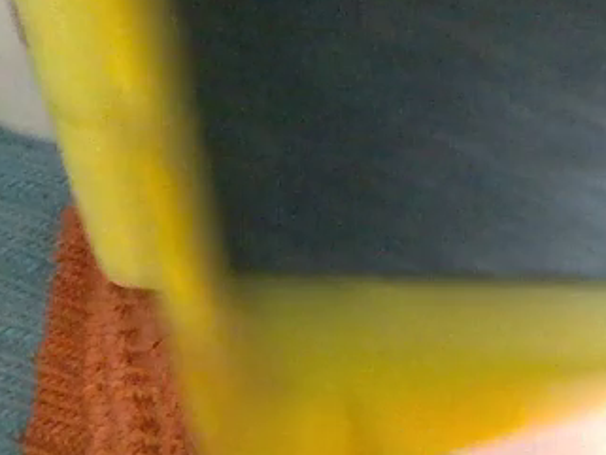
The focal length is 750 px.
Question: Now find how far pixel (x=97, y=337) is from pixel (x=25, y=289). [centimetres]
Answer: Around 1.2 cm

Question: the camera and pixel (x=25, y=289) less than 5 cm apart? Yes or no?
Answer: No

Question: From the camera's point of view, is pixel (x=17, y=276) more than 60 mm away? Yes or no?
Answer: Yes

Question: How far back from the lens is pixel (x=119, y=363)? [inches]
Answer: Around 4.4 in

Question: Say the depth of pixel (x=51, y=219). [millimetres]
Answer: Around 117 mm

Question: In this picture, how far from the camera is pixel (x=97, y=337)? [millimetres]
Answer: Around 113 mm

